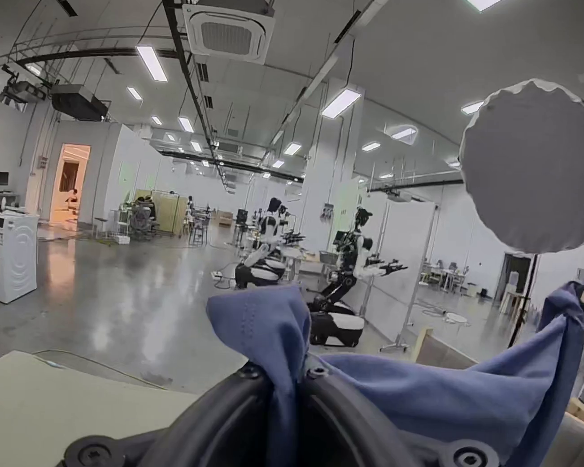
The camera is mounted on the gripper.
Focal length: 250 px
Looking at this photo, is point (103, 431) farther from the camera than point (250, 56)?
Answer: No.
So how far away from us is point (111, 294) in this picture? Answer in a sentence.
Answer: Relative to the camera, point (111, 294) sits at a depth of 2.62 m.
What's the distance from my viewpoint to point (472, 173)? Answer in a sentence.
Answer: Measured from the camera, point (472, 173) is 1.08 m away.
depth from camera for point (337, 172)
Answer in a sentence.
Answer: The z-distance from the camera to point (337, 172) is 6.36 m.
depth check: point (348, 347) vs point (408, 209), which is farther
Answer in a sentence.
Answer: Between point (348, 347) and point (408, 209), the greater distance from the camera belongs to point (408, 209).
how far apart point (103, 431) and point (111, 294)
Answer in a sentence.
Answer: Point (103, 431) and point (111, 294) are 2.70 m apart.
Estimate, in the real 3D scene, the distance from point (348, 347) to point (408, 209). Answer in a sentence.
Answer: Measured in 3D, the distance from point (348, 347) to point (408, 209) is 1.86 m.
